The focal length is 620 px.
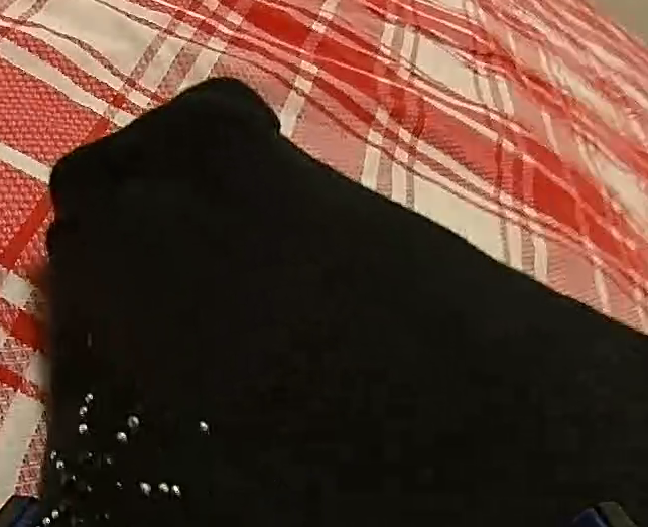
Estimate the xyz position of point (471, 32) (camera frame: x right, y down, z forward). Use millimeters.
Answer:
(105, -167, 414)

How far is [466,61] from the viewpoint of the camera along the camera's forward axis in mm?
350

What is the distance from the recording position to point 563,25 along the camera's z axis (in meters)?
0.754

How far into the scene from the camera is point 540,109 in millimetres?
372

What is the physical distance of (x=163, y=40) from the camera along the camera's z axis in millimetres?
187

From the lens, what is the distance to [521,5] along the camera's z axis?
0.663 m

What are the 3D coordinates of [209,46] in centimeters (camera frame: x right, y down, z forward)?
(-3.9, -7.5, 20.1)

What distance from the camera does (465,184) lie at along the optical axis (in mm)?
235

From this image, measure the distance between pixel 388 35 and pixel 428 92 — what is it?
4.9 cm

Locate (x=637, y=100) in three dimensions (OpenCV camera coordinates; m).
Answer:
(0.389, -0.211, 0.682)

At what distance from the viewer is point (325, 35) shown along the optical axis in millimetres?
263

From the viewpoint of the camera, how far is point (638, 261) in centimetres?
29.4

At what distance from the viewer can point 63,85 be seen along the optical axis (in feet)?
0.484
